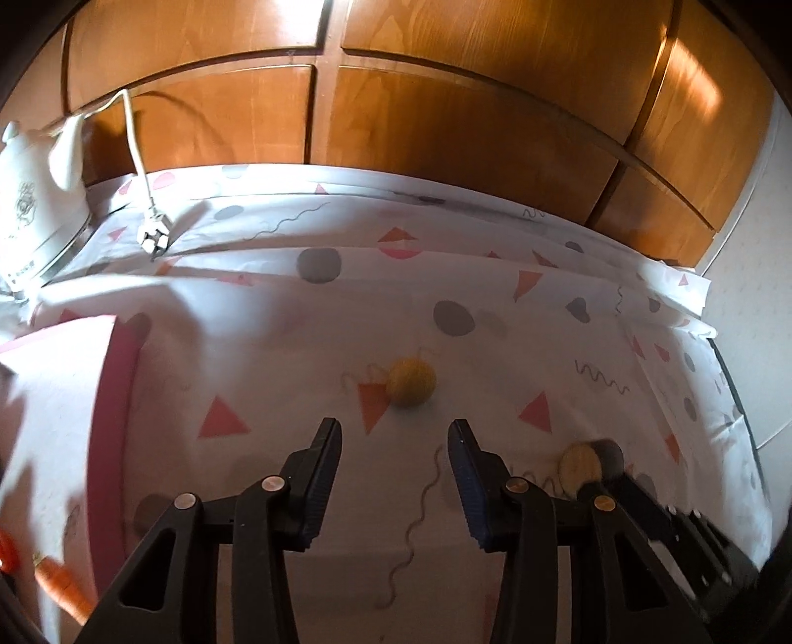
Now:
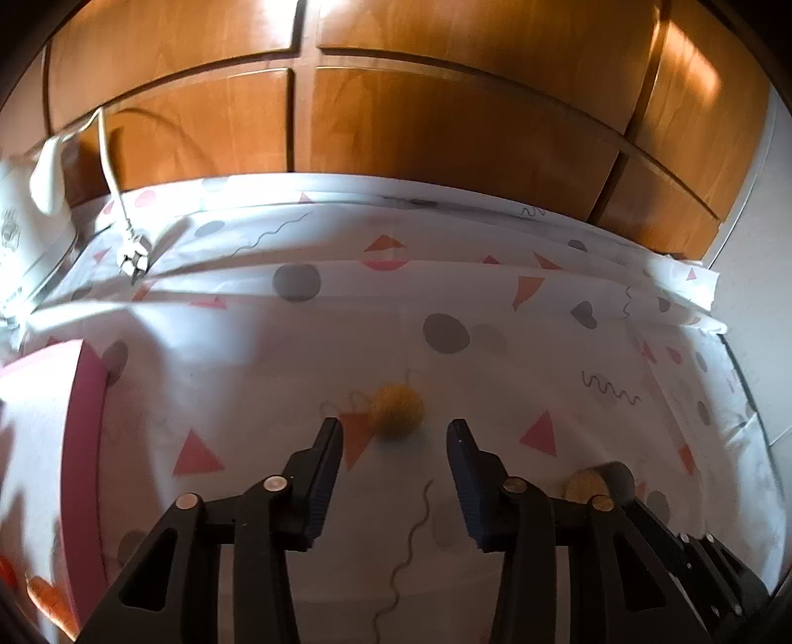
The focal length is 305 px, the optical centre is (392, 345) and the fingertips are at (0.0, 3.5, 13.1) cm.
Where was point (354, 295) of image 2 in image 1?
[371, 279]
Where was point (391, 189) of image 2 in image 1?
[401, 186]
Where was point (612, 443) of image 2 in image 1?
[603, 424]
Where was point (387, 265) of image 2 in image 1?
[402, 253]
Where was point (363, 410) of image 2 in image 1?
[380, 381]
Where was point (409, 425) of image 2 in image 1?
[423, 395]
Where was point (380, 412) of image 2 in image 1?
[398, 382]
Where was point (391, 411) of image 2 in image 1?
[408, 380]
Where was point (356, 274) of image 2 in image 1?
[373, 260]
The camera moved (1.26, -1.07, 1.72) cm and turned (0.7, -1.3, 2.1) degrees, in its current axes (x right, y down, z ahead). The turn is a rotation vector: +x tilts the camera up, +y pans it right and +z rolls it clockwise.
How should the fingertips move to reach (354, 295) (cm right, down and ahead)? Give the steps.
Match in image 1: (371, 279)
Lens distortion: small
With the camera's turn undone = (371, 279) rotated by (-0.7, 1.3, -2.1) degrees = (376, 284)
Parallax in x = 376 - 354 = 22 px
Pixels from centre = 376 - 392 = -16 px
Depth = (focal length * move right - pixels from centre * move ahead) / parallax = (305 * 1.26 - (-16) * 1.72) / 22 = (384.3 - (-27.52)) / 22 = 411.82 / 22 = 18.7 cm
Right of the camera = (x - centre x) * depth / focal length = (354 - 392) * 18.7 / 305 = -2.3 cm
Down from the camera = (y - centre y) * depth / focal length = (295 - 345) * 18.7 / 305 = -3.1 cm
From the fingertips = (right, down, depth) - fingertips = (-2.3, -3.1, 18.7) - (0.0, 3.5, 13.1) = (-2.3, -6.6, 5.6) cm
Would the fingertips close on that exact spot? no
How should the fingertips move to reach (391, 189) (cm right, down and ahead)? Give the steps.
Match in image 1: (401, 186)
Lens distortion: too large to triangulate
Depth by eye: about 27.9 cm
Right of the camera: about -0.2 cm
Down from the camera: about -15.7 cm
From the fingertips = (right, down, depth) - fingertips = (-0.2, -15.7, 27.9) - (0.0, 3.5, 13.1) = (-0.2, -19.2, 14.8) cm
Would the fingertips close on that exact spot? no
